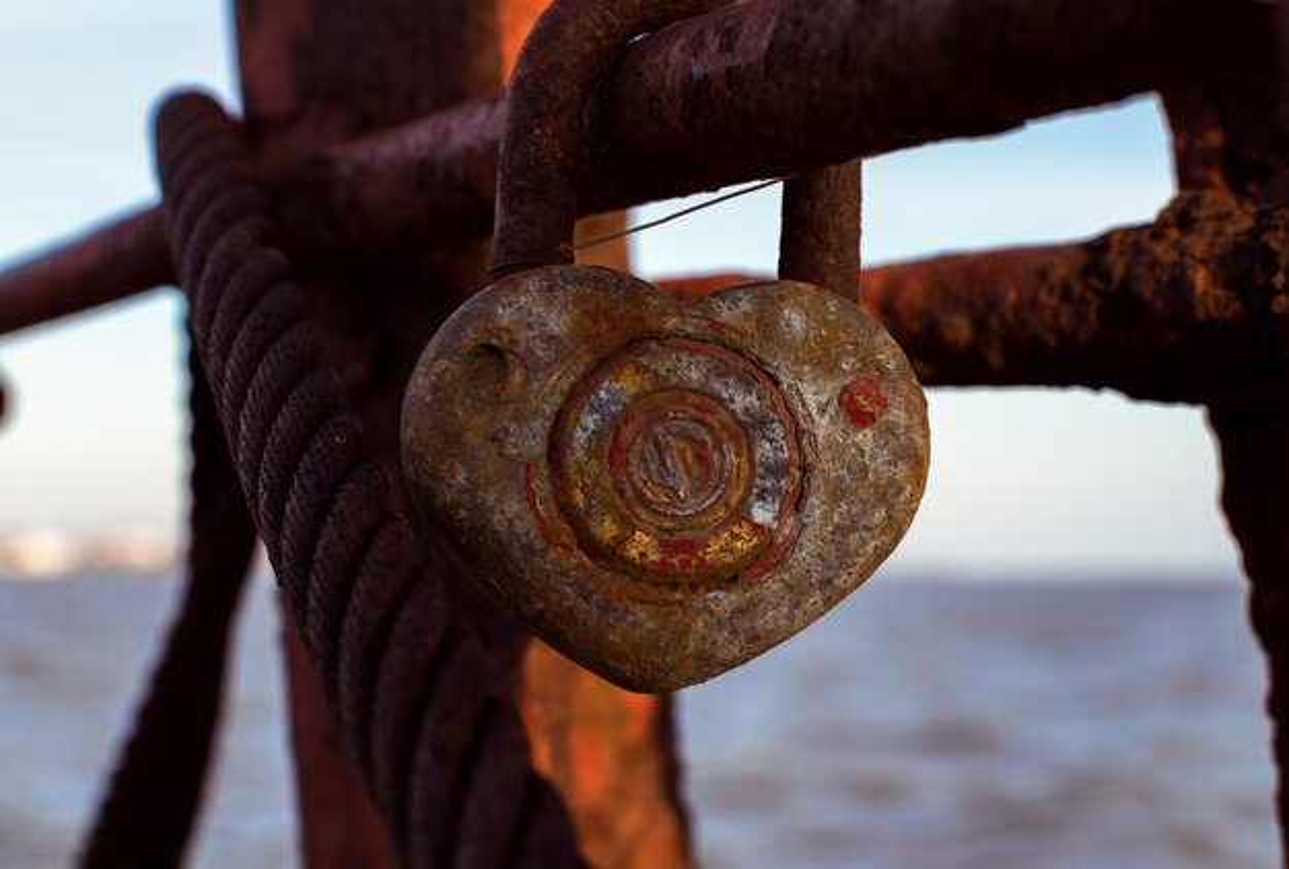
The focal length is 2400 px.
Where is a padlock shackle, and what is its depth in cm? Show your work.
Position in the image: (822, 229)
Edge pixels: (820, 285), (824, 167)
Span in pixels = √((824 − 820)² + (285 − 167)²) = 118 px
Real span ≈ 1.5 cm
Depth = focal length × real span / span in pixels = 2400 × 1.5 / 118 = 30.5 cm
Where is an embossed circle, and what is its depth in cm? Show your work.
Position in the image: (678, 466)
Edge pixels: (587, 377), (777, 561)
Span in pixels = √((777 − 587)² + (561 − 377)²) = 264 px
Real span ≈ 3.1 cm
Depth = focal length × real span / span in pixels = 2400 × 3.1 / 264 = 28.2 cm
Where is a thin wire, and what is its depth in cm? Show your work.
Position in the image: (678, 215)
Edge pixels: (575, 250), (785, 178)
Span in pixels = √((785 − 575)² + (250 − 178)²) = 222 px
Real span ≈ 2.8 cm
Depth = focal length × real span / span in pixels = 2400 × 2.8 / 222 = 30.3 cm
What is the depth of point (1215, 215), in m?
0.357
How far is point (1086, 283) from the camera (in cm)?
36.7
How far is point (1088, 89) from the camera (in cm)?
25.0
